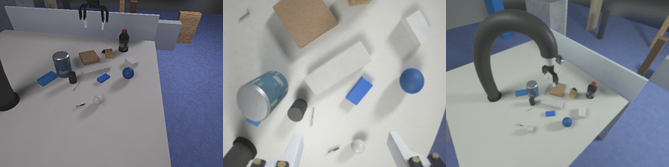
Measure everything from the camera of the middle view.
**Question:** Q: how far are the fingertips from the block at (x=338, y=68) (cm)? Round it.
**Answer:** 20 centimetres

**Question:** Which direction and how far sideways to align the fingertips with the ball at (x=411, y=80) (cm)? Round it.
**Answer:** 15 centimetres right

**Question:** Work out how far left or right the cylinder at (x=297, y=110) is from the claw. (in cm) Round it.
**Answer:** 8 centimetres left

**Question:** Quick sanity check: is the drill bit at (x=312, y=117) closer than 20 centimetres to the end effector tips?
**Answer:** No

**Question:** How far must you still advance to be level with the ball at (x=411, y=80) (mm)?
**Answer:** 170 millimetres

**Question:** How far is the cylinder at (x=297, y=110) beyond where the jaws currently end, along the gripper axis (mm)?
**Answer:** 182 millimetres

